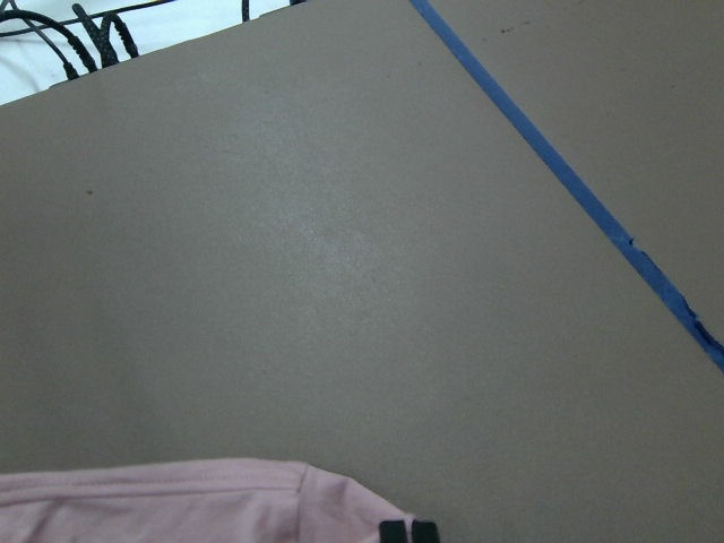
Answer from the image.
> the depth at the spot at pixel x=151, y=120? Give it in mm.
276 mm or so.
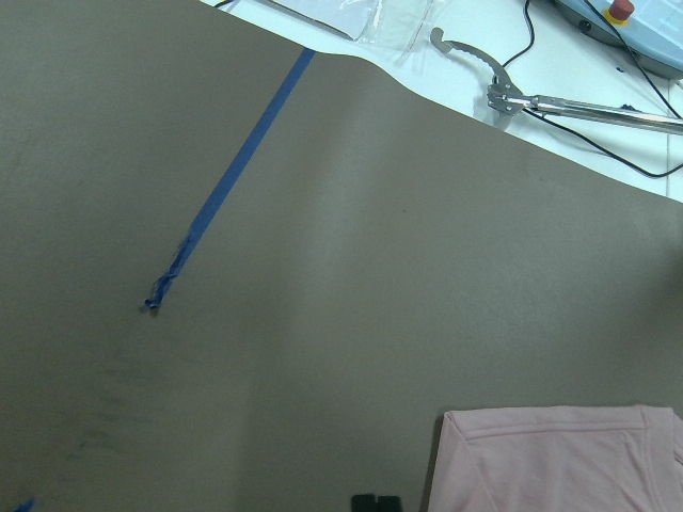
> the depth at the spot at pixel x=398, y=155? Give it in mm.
379 mm or so.
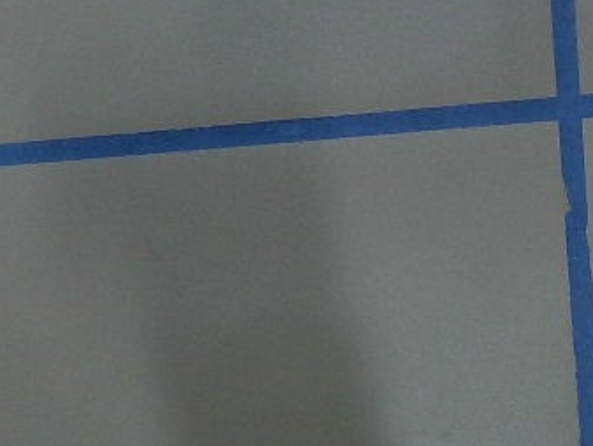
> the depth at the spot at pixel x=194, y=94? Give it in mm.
360 mm or so.
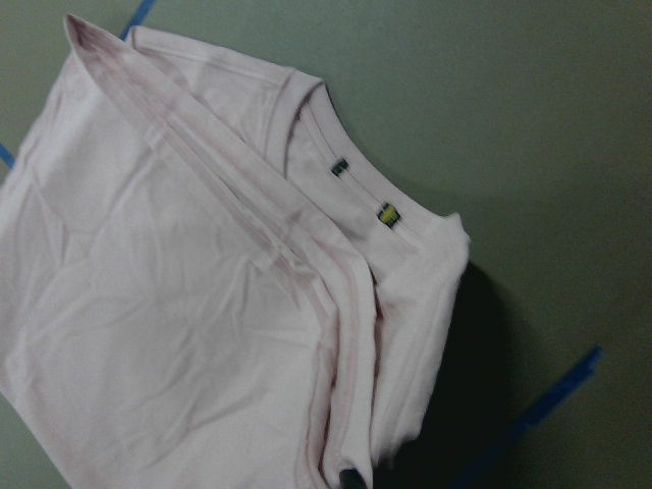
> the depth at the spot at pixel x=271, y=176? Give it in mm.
337 mm or so.
